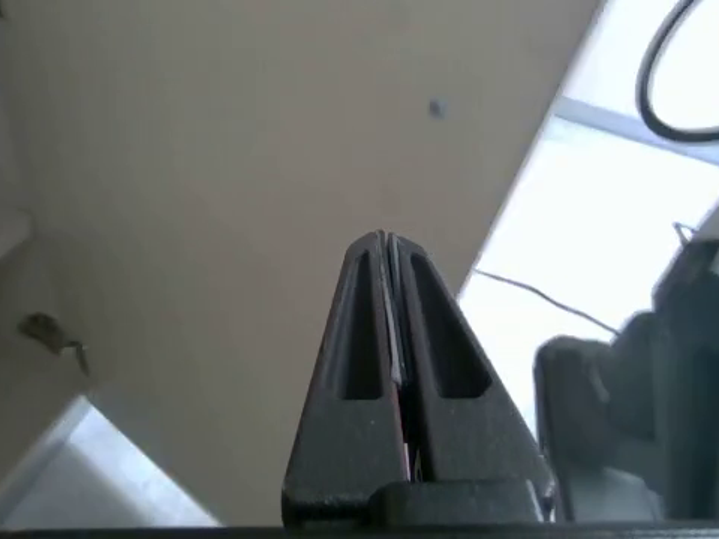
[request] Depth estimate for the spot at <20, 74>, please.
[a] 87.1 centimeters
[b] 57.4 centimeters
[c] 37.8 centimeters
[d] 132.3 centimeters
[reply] [c]
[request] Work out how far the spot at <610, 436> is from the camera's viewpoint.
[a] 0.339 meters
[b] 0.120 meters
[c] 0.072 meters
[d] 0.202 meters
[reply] [a]
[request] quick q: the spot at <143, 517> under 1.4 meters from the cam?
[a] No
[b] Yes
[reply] [b]
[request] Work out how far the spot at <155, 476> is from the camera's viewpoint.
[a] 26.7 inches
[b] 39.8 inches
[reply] [a]
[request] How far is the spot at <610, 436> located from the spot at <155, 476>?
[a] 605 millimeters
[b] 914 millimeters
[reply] [a]
